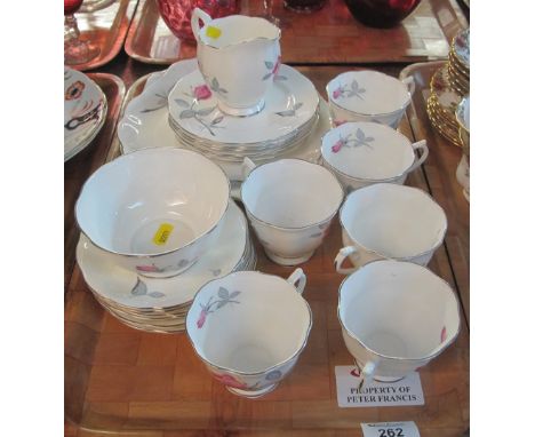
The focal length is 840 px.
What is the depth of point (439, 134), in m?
0.78
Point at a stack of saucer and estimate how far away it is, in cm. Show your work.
Pixel: (164, 291)
Edges: (97, 300), (253, 252)
Size in the image = √((253 − 97)² + (300 − 252)²) = 163 px
Actual size ≈ 11.7 cm
Distance from the camera = focal length × actual size / size in the image = 840 × 11.7 / 163 = 60.3 cm
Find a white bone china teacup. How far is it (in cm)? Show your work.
Pixel: (250, 328)
Edges: (215, 378), (297, 269)
Size in the image = √((297 − 215)² + (378 − 269)²) = 136 px
Actual size ≈ 9.6 cm
Distance from the camera = focal length × actual size / size in the image = 840 × 9.6 / 136 = 59.3 cm
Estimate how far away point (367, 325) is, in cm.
61.6
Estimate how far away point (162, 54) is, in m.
0.88
